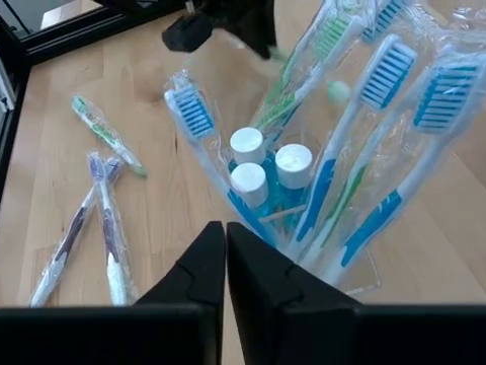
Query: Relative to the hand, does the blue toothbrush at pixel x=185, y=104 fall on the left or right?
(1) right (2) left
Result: (2)
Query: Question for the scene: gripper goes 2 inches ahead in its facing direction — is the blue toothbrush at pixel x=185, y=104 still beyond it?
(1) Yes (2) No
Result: (1)
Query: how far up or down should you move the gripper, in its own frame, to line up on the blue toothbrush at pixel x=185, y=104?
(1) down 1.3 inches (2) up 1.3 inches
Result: (2)
